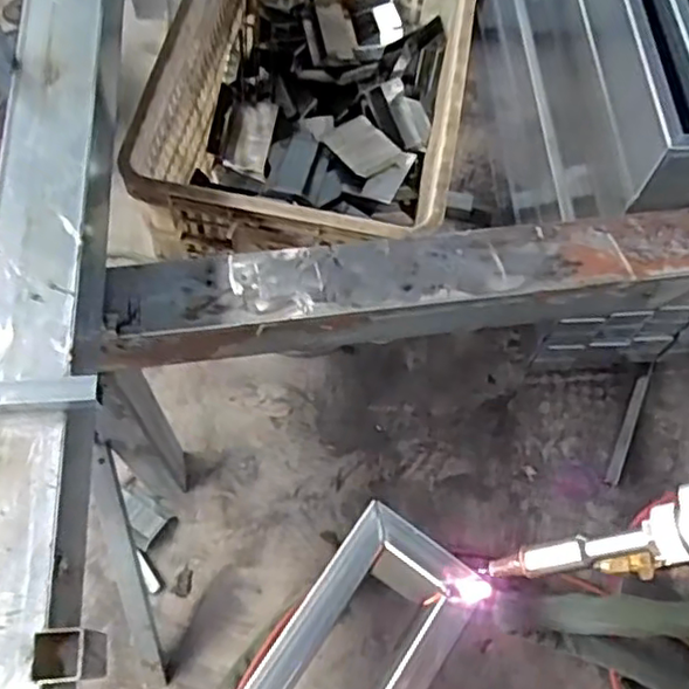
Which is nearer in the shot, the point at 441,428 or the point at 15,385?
the point at 15,385

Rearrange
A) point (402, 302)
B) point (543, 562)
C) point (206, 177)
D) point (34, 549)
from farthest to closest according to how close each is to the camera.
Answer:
point (206, 177), point (402, 302), point (34, 549), point (543, 562)

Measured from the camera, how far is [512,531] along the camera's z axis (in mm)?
1243

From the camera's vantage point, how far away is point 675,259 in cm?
75.4

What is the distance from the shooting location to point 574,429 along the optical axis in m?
1.356

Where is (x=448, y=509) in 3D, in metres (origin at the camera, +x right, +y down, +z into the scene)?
(0.185, 0.293, 1.276)

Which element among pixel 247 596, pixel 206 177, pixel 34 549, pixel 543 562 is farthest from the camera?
pixel 247 596

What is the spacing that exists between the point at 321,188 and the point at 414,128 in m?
0.169

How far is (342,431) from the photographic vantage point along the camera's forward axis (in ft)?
4.272

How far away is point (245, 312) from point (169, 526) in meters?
0.658

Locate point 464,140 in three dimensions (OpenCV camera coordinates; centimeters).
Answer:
(27.1, -45.8, 163.4)

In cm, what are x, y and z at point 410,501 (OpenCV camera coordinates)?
(11.7, 28.0, 128.2)

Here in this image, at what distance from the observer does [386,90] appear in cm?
110.0

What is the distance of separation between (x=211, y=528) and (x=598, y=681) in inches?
26.79

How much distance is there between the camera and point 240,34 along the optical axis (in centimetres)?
103.7

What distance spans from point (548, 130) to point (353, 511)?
28.27 inches

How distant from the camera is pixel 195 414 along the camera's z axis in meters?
1.309

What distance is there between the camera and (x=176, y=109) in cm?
88.1

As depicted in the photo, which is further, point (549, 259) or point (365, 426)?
point (365, 426)

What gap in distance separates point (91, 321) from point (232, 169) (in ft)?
1.535

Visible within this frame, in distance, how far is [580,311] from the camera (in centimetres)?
77.7

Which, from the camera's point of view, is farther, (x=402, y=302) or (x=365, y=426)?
(x=365, y=426)

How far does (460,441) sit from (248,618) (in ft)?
1.595
